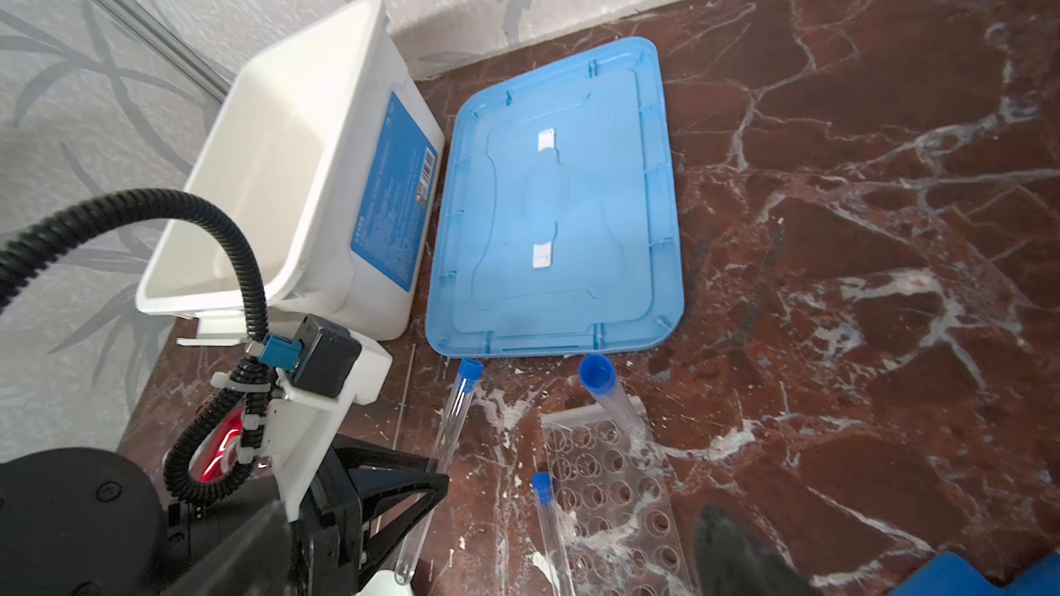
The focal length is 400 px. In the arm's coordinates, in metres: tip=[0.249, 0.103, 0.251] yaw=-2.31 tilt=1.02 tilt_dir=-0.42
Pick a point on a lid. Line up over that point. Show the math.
Lid: at (557, 265)
Going straight down, the gripper lands at: (636, 515)
Offset right in the image ~ -0.037 m
Offset up in the image ~ 0.201 m
Image right, in the arm's axes = (cos(yaw), sin(yaw)) = (cos(-2.31), sin(-2.31)) = (-0.674, -0.739)
Image up, in the arm's axes = (-sin(yaw), cos(yaw)) = (0.739, -0.674)
Move = offset right * image right + offset up * image up = -0.037 * (-0.674, -0.739) + 0.201 * (0.739, -0.674) = (0.173, -0.108) m
Target = tip + move = (0.249, 0.103) + (0.173, -0.108) = (0.422, -0.005) m
Distance to move = sqrt(0.173**2 + (-0.108)**2) = 0.204 m
Lined up to begin with (within 0.02 m)? 0.204 >= 0.02, so no
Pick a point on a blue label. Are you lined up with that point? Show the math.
Blue label: at (399, 186)
Going straight down, the gripper lands at: (636, 515)
Offset right in the image ~ -0.184 m
Offset up in the image ~ 0.299 m
Image right, in the arm's axes = (cos(yaw), sin(yaw)) = (cos(-2.31), sin(-2.31)) = (-0.674, -0.739)
Image up, in the arm's axes = (-sin(yaw), cos(yaw)) = (0.739, -0.674)
Move = offset right * image right + offset up * image up = -0.184 * (-0.674, -0.739) + 0.299 * (0.739, -0.674) = (0.345, -0.066) m
Target = tip + move = (0.249, 0.103) + (0.345, -0.066) = (0.594, 0.037) m
Distance to move = sqrt(0.345**2 + (-0.066)**2) = 0.351 m
Lined up (within 0.02 m)? 0.351 >= 0.02, so no
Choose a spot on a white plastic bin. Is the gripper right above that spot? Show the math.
White plastic bin: at (347, 149)
Going straight down, the gripper lands at: (636, 515)
Offset right in the image ~ -0.180 m
Offset up in the image ~ 0.277 m
Image right, in the arm's axes = (cos(yaw), sin(yaw)) = (cos(-2.31), sin(-2.31)) = (-0.674, -0.739)
Image up, in the arm's axes = (-sin(yaw), cos(yaw)) = (0.739, -0.674)
Move = offset right * image right + offset up * image up = -0.180 * (-0.674, -0.739) + 0.277 * (0.739, -0.674) = (0.326, -0.054) m
Target = tip + move = (0.249, 0.103) + (0.326, -0.054) = (0.575, 0.049) m
Distance to move = sqrt(0.326**2 + (-0.054)**2) = 0.330 m
Lined up (within 0.02 m)? 0.330 >= 0.02, so no
